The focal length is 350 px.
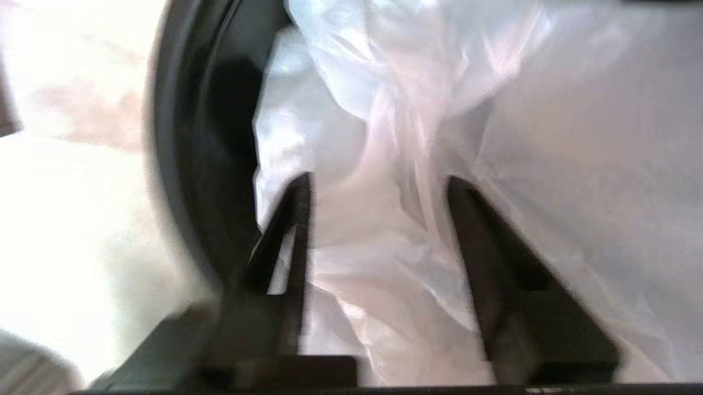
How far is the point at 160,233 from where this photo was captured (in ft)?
1.86
